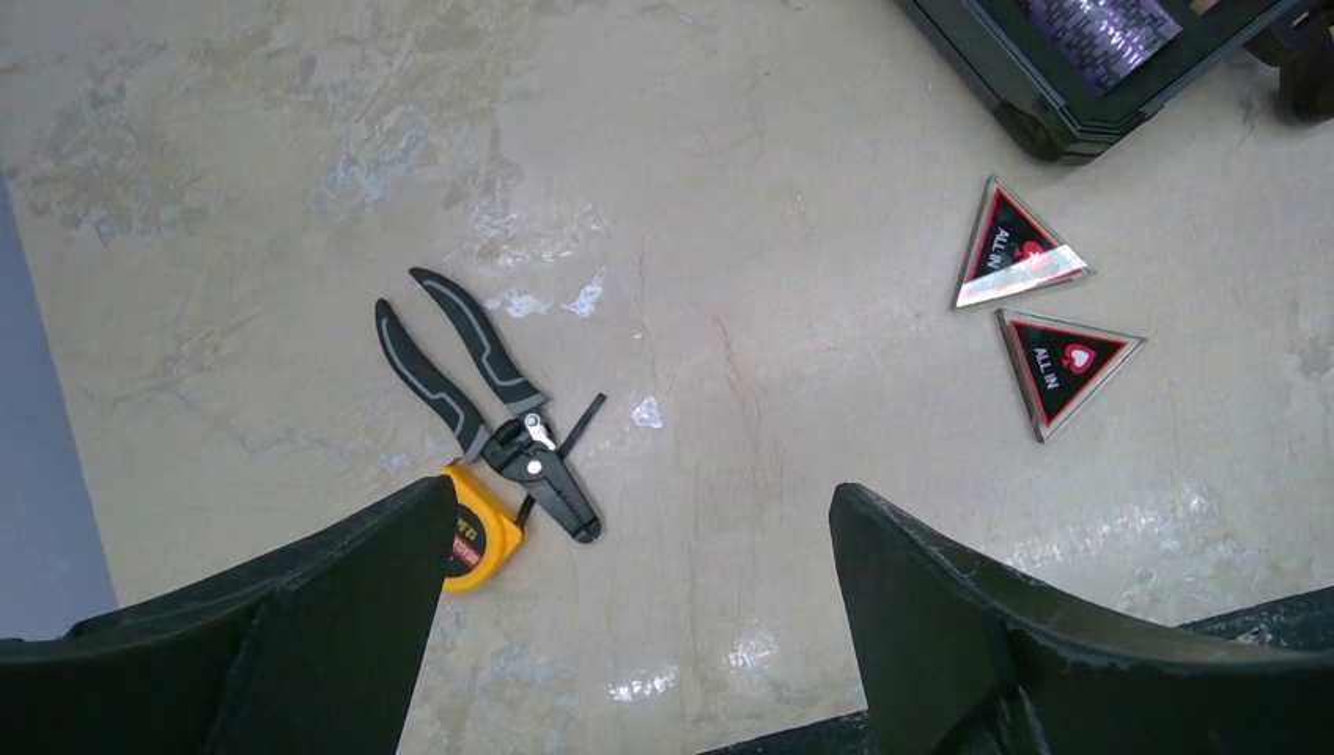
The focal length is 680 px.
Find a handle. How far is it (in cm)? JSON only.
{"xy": [464, 313], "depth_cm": 36.5}
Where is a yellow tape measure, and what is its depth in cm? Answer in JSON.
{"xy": [488, 538], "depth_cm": 35.2}
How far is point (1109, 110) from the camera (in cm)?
29.3
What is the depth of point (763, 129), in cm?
36.0
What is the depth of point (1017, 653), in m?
0.070
